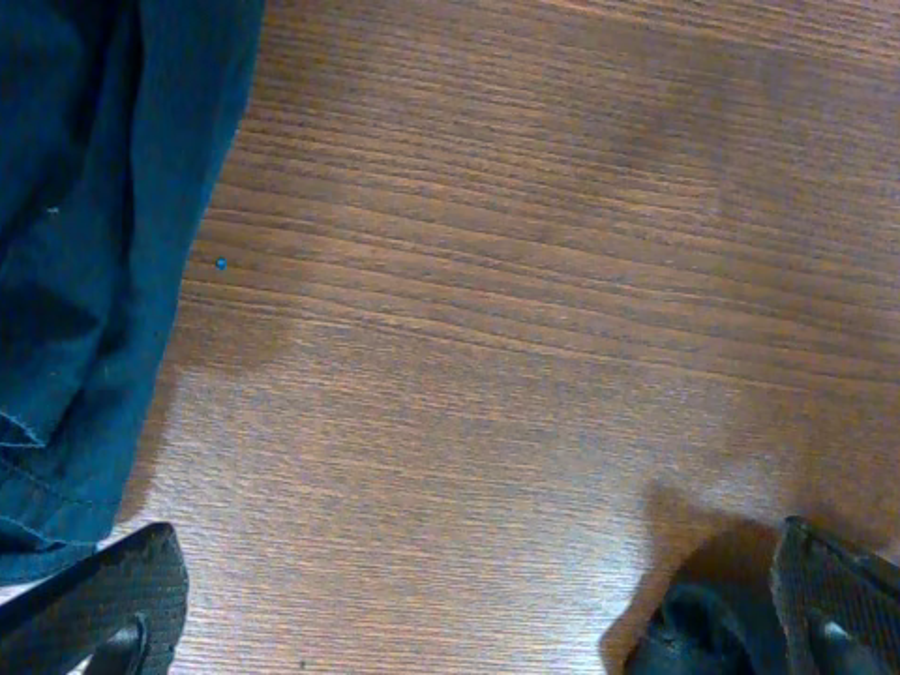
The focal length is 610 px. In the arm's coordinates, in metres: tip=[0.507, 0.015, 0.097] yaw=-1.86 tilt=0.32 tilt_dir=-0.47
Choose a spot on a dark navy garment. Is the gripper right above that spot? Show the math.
Dark navy garment: pixel (62, 102)
Going straight down, the gripper lands at: (462, 397)
Gap right in the image ≈ -0.091 m
Gap up in the image ≈ 0.079 m
Image right, in the arm's axes = (cos(yaw), sin(yaw)) = (cos(-1.86), sin(-1.86)) = (-0.285, -0.958)
Image up, in the arm's axes = (-sin(yaw), cos(yaw)) = (0.958, -0.285)
Move = gap right × image right + gap up × image up = -0.091 × (-0.285, -0.958) + 0.079 × (0.958, -0.285) = (0.102, 0.065) m
Goal = tip + move = (0.507, 0.015) + (0.102, 0.065) = (0.609, 0.080) m
Distance to move = √(0.102² + 0.065²) = 0.121 m
Lined up (within 0.02 m)? 0.121 ≥ 0.02, so no
